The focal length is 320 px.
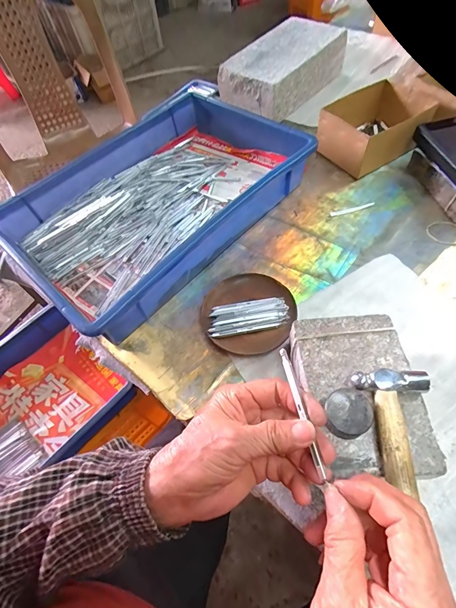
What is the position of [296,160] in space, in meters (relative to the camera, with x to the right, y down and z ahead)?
(0.098, -0.207, 0.461)

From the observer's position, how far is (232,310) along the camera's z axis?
0.40m

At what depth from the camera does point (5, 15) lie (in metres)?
0.65

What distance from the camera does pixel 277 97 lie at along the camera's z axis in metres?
0.58

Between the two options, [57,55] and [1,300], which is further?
[57,55]

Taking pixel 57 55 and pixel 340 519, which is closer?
pixel 340 519

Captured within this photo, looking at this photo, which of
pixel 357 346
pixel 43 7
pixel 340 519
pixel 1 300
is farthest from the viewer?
pixel 43 7

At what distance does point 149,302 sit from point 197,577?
0.33m

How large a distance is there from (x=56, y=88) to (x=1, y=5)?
175 mm

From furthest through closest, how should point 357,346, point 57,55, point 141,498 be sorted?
point 57,55 > point 357,346 > point 141,498

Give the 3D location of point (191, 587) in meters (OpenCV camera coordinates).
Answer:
(-0.041, 0.323, 0.363)

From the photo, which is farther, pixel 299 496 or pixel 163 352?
pixel 163 352

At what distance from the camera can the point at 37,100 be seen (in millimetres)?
801

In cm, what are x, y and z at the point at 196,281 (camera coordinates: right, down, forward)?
(-4.5, -3.2, 45.5)

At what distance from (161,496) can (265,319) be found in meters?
0.23

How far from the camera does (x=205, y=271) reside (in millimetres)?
460

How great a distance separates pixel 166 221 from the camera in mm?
503

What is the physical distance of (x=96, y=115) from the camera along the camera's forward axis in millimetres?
1568

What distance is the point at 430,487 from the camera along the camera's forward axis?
0.981 ft

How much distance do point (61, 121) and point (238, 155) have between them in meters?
0.59

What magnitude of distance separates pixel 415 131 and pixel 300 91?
0.812 feet

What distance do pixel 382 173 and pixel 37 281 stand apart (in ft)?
1.78

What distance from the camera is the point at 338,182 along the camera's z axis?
1.751ft
